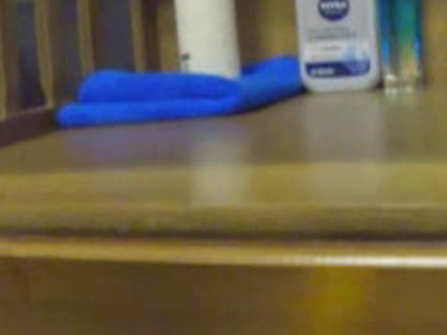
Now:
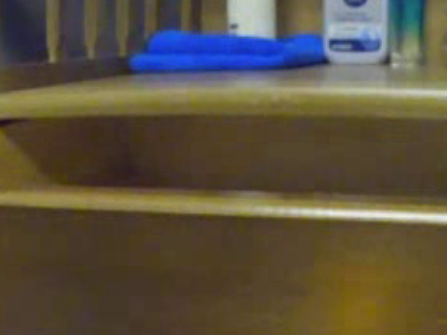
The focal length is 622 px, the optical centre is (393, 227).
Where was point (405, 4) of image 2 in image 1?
[397, 13]
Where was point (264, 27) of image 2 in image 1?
[223, 55]
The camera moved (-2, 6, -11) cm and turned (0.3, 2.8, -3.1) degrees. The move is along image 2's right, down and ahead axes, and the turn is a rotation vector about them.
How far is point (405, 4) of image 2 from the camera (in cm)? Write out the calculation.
In image 1: (397, 13)
Lens distortion: too large to triangulate
Depth by eye ≈ 54.4 cm
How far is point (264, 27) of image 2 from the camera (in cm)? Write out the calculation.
In image 1: (223, 55)
Lens distortion: too large to triangulate
Depth by eye ≈ 52.3 cm
